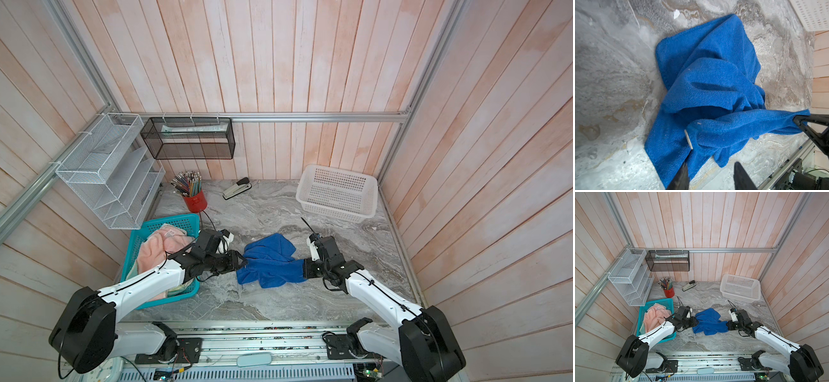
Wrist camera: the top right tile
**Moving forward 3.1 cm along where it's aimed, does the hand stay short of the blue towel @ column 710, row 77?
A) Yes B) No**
A) Yes

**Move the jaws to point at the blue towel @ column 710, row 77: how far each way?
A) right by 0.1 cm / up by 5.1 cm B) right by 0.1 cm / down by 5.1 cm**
A) right by 0.1 cm / up by 5.1 cm

